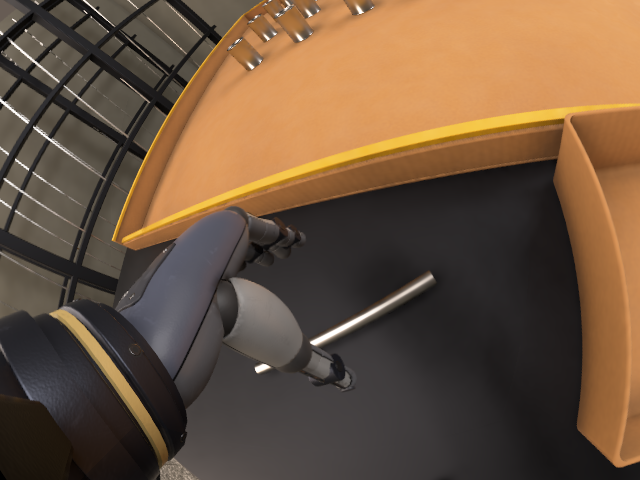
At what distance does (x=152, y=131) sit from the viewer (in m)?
1.93

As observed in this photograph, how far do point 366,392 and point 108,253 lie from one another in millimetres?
2099

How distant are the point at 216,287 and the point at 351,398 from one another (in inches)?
8.07

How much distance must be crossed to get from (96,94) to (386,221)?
2.52 m

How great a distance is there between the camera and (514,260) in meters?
0.19

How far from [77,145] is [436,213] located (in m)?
2.33

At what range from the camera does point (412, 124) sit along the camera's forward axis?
11.94 inches

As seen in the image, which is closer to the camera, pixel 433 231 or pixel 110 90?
pixel 433 231

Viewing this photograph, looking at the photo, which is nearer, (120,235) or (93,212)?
(120,235)

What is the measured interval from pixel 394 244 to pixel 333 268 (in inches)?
2.88

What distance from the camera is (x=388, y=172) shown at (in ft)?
0.88

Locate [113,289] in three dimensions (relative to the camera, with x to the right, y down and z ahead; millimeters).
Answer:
(-897, 215, 904)

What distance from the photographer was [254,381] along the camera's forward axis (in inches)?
11.53

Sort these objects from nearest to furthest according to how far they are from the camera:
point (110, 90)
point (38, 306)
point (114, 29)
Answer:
1. point (114, 29)
2. point (38, 306)
3. point (110, 90)

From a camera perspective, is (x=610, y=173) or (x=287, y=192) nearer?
(x=610, y=173)

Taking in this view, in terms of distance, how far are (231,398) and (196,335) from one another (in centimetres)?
30.4

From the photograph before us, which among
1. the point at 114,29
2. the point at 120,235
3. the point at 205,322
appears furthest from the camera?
the point at 114,29

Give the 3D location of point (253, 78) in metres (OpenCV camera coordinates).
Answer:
(-0.196, -0.477, 0.672)

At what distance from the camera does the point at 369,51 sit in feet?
1.38

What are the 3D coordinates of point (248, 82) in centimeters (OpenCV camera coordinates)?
(-21.3, -46.8, 67.9)

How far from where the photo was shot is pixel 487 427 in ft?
0.50

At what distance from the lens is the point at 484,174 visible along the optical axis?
0.775ft

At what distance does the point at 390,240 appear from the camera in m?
0.27
